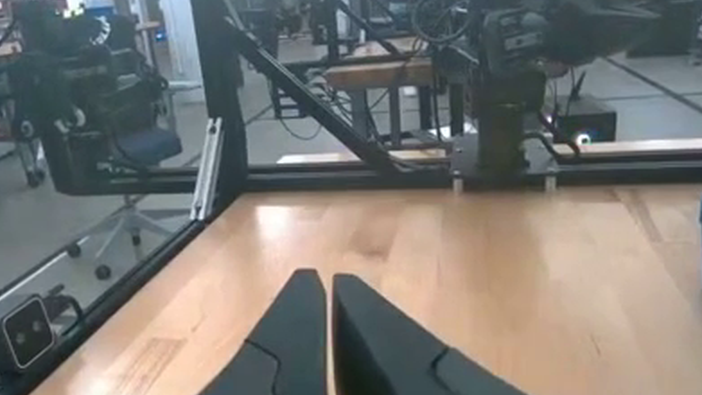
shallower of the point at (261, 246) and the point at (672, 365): the point at (672, 365)
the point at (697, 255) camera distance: 535 mm
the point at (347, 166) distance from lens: 816 mm
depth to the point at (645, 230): 591 mm
